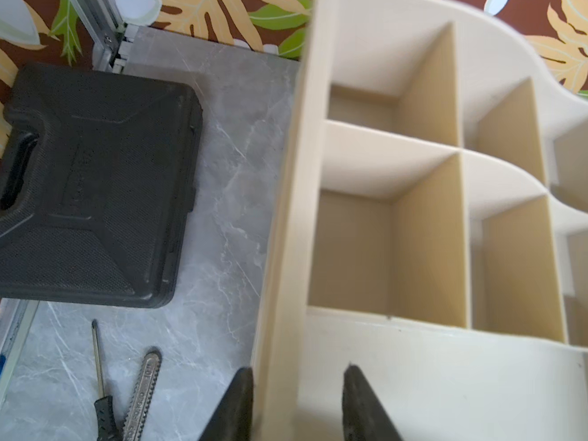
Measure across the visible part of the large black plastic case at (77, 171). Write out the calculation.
Physical size: about 22.6 cm
Edges: (59, 300), (92, 71)
Apparent size = sqrt((92 - 59)^2 + (300 - 71)^2) = 231 px
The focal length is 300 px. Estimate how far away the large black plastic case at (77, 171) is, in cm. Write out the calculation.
Distance = focal length * physical size / apparent size = 300 * 22.6 / 231 = 29.4 cm
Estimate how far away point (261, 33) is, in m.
0.439
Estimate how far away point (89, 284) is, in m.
0.272
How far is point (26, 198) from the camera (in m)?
0.284
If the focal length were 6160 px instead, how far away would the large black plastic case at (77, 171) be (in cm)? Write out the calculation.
Distance = focal length * physical size / apparent size = 6160 * 22.6 / 231 = 602.7 cm
